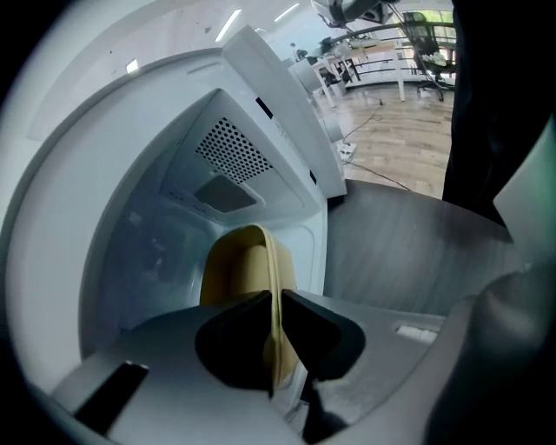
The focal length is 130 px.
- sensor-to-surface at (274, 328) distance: 9 cm
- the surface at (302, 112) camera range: 10 cm
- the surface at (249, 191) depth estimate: 17 cm
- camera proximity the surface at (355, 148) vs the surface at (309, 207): the surface at (309, 207)
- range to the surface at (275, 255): 13 cm
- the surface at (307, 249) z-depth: 18 cm
